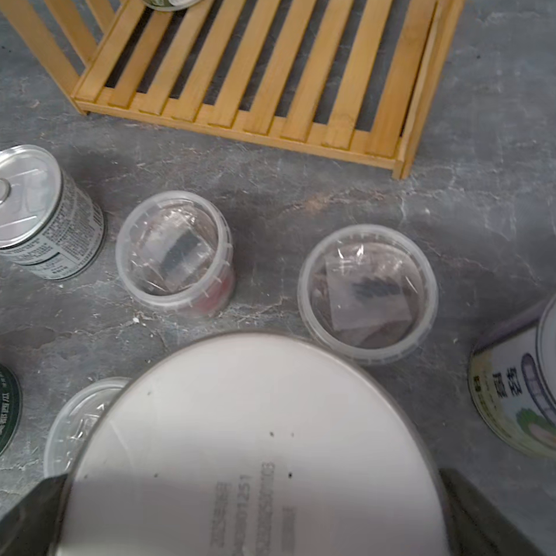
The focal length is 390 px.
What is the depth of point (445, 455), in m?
0.228
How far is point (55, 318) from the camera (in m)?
0.304
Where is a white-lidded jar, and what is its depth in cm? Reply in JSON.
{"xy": [175, 235], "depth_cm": 23.8}
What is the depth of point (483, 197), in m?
0.274
